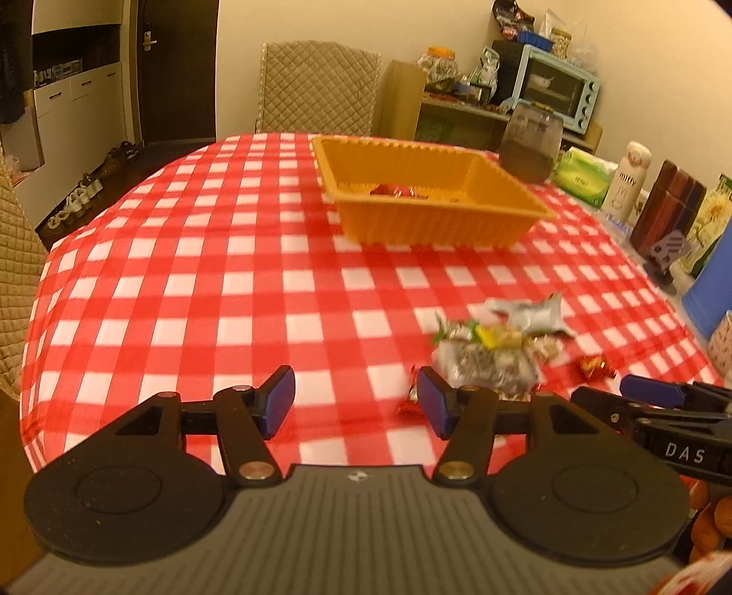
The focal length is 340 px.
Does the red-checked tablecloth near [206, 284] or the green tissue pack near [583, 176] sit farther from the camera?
the green tissue pack
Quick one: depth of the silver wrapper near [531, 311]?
28.3 centimetres
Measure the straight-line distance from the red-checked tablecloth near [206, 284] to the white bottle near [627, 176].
75.1 centimetres
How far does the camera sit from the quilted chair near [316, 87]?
107.6 centimetres
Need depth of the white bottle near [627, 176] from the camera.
50.2 centimetres
